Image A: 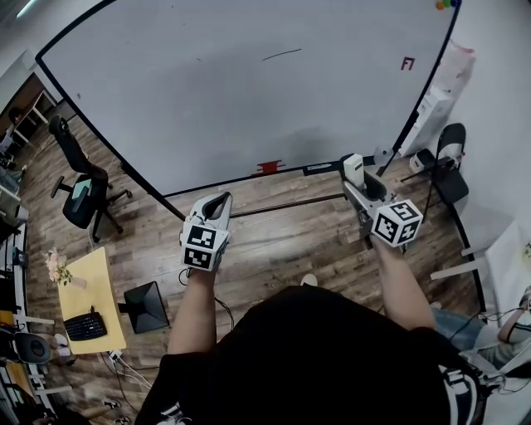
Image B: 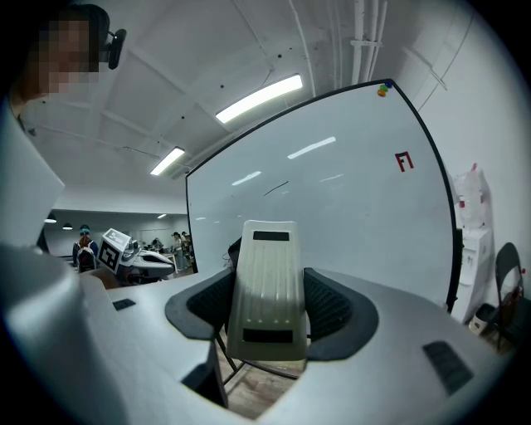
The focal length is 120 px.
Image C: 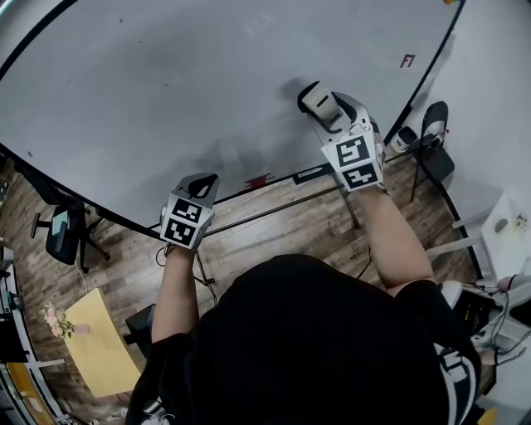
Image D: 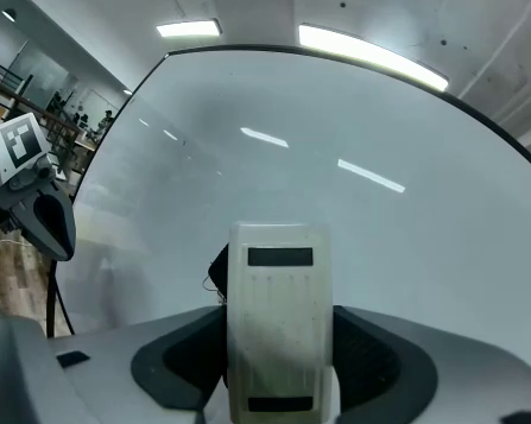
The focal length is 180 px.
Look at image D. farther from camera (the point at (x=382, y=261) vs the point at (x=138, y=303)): the point at (x=138, y=303)
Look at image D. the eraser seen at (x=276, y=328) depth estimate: 74 millimetres
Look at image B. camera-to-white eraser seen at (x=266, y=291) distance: 81 millimetres
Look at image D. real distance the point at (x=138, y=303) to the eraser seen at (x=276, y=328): 302 millimetres
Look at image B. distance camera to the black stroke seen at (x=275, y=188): 450 millimetres
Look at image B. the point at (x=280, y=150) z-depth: 446 millimetres
